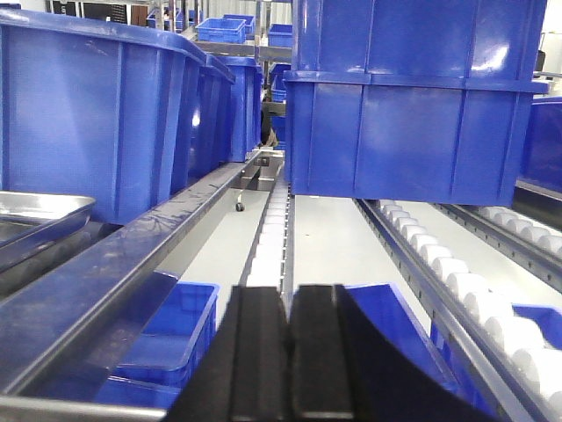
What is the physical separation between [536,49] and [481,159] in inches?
6.00

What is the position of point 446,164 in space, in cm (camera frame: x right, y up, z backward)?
(23.1, 4.6, -61.5)

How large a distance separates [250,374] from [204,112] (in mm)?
621

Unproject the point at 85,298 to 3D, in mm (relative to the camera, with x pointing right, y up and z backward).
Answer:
(-100, -51, -223)

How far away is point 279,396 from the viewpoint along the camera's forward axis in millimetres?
73

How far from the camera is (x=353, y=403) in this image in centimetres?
7.1

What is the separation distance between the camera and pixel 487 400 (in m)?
0.257

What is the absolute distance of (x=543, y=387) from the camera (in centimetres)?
22.6

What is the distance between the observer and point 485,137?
23.63 inches

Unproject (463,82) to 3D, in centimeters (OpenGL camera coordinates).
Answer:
(23.9, 15.2, -57.9)

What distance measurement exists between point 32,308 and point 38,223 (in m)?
0.165

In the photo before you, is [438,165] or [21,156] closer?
[21,156]

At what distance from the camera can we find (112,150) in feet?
1.277

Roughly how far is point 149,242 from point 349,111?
383 millimetres

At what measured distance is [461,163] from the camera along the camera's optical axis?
2.016ft

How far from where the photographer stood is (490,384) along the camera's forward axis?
258 millimetres

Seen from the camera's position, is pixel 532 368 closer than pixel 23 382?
No

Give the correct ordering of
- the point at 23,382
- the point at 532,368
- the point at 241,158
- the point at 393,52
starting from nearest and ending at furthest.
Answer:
the point at 23,382
the point at 532,368
the point at 393,52
the point at 241,158

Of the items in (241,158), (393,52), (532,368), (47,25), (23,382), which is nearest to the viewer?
(23,382)

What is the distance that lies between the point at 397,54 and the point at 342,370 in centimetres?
57.1

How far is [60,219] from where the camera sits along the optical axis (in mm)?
334

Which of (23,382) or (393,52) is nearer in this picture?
(23,382)

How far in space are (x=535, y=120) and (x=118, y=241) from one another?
0.720 metres
